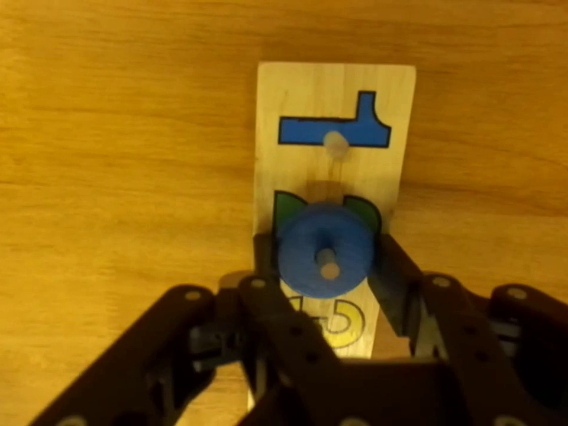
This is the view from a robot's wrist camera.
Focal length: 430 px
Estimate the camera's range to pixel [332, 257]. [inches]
6.1 inches.

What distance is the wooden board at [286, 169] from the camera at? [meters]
0.165 meters.

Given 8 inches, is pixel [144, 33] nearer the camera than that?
Yes.

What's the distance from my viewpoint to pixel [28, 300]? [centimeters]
18.9 centimeters.

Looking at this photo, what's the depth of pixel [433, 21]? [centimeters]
15.4 centimeters.

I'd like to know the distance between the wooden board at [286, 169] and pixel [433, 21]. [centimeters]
7.1 centimeters.

